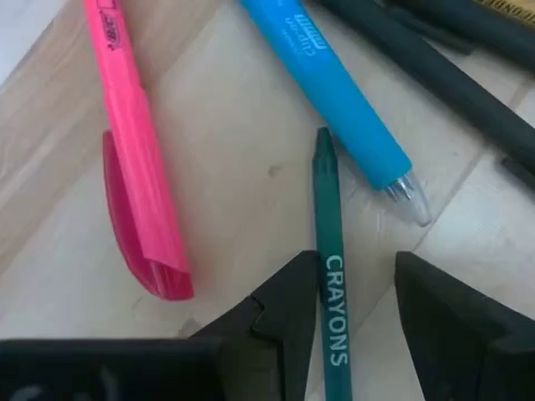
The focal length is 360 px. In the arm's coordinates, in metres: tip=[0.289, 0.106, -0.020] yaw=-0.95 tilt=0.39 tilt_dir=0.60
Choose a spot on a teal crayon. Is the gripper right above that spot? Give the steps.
Teal crayon: pixel (329, 238)
Spot straight below the gripper: (356, 264)
Gap right in the image ≈ -0.009 m
Gap up in the image ≈ 0.009 m
Image right, in the arm's axes = (cos(yaw), sin(yaw)) = (cos(-0.95), sin(-0.95)) = (0.582, -0.813)
Image up, in the arm's axes = (-sin(yaw), cos(yaw)) = (0.813, 0.582)
Move = gap right × image right + gap up × image up = -0.009 × (0.582, -0.813) + 0.009 × (0.813, 0.582) = (0.002, 0.013) m
Target = tip + move = (0.289, 0.106) + (0.002, 0.013) = (0.291, 0.119) m
Distance to move = √(0.002² + 0.013²) = 0.013 m
Lined up (within 0.02 m)? 0.013 < 0.02, so yes
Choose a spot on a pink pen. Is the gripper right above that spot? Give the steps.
Pink pen: pixel (133, 167)
Spot straight below the gripper: (356, 264)
Gap right in the image ≈ -0.060 m
Gap up in the image ≈ 0.027 m
Image right, in the arm's axes = (cos(yaw), sin(yaw)) = (cos(-0.95), sin(-0.95)) = (0.582, -0.813)
Image up, in the arm's axes = (-sin(yaw), cos(yaw)) = (0.813, 0.582)
Move = gap right × image right + gap up × image up = -0.060 × (0.582, -0.813) + 0.027 × (0.813, 0.582) = (-0.013, 0.064) m
Target = tip + move = (0.289, 0.106) + (-0.013, 0.064) = (0.276, 0.170) m
Distance to move = √((-0.013)² + 0.064²) = 0.065 m
Lined up (within 0.02 m)? 0.065 ≥ 0.02, so no
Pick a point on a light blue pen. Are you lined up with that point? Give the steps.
Light blue pen: pixel (327, 78)
Spot straight below the gripper: (356, 264)
Gap right in the image ≈ -0.010 m
Gap up in the image ≈ 0.050 m
Image right, in the arm's axes = (cos(yaw), sin(yaw)) = (cos(-0.95), sin(-0.95)) = (0.582, -0.813)
Image up, in the arm's axes = (-sin(yaw), cos(yaw)) = (0.813, 0.582)
Move = gap right × image right + gap up × image up = -0.010 × (0.582, -0.813) + 0.050 × (0.813, 0.582) = (0.035, 0.037) m
Target = tip + move = (0.289, 0.106) + (0.035, 0.037) = (0.324, 0.143) m
Distance to move = √(0.035² + 0.037²) = 0.051 m
Lined up (within 0.02 m)? 0.051 ≥ 0.02, so no
